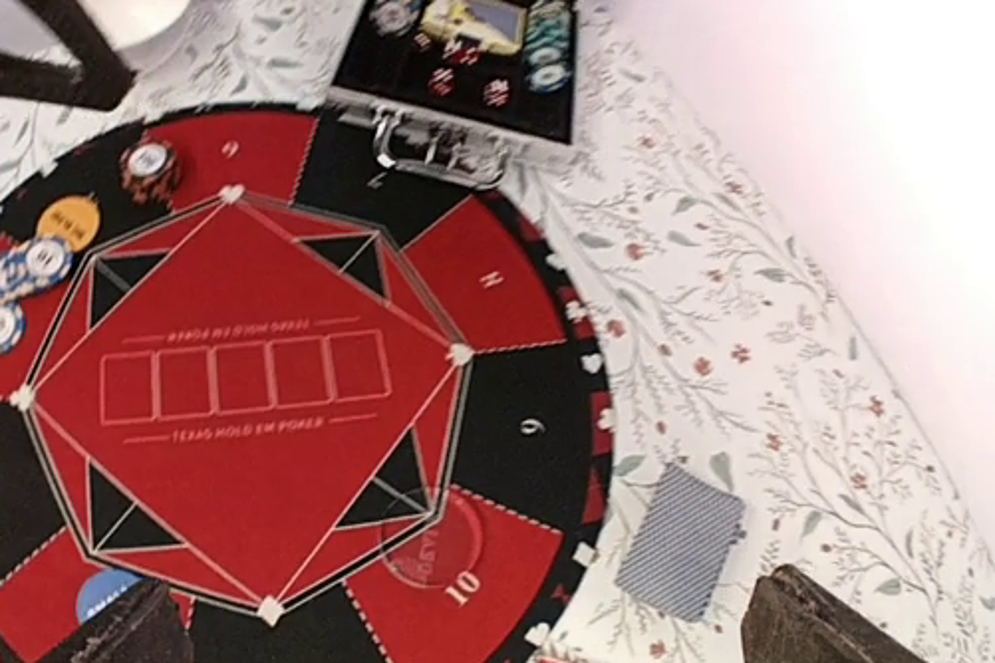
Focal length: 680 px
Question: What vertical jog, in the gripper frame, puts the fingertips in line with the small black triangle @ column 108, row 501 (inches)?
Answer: 7.1 inches down.

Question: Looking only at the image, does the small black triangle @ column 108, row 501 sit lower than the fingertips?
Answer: No.

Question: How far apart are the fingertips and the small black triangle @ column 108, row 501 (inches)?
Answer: About 13.3 inches.

